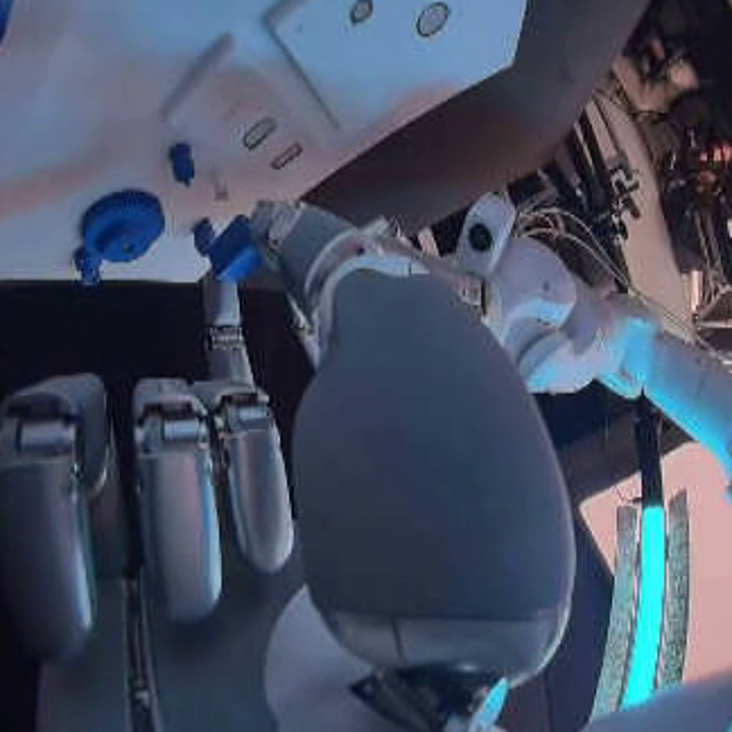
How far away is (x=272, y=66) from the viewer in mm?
121

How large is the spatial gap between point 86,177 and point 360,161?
0.228 meters

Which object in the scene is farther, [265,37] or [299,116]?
[299,116]

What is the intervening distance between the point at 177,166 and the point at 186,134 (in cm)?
1.6

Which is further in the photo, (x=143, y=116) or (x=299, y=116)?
(x=299, y=116)

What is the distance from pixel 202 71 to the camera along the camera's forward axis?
10.0cm

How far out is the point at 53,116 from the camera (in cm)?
6.5

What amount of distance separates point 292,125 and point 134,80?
101 millimetres

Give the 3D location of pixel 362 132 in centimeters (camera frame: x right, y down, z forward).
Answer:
(0.3, -14.8, 21.7)

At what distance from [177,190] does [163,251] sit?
0.075 metres

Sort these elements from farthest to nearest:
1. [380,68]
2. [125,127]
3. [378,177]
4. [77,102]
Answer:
[378,177] → [380,68] → [125,127] → [77,102]

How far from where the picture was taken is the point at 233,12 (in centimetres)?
8.7

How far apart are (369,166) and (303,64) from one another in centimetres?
16.0

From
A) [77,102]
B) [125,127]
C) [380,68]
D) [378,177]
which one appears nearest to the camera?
[77,102]

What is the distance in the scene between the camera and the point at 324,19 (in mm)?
106

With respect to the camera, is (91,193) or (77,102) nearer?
(77,102)

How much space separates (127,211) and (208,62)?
0.095 metres

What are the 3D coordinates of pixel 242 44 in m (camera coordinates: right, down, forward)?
(-0.050, -0.120, 0.101)

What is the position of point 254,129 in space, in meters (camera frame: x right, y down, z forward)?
(-0.062, -0.114, 0.151)

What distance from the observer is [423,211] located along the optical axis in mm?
496

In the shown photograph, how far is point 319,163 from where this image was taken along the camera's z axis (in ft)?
0.754

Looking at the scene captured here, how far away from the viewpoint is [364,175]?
0.963ft

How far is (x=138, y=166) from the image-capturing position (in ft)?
0.421
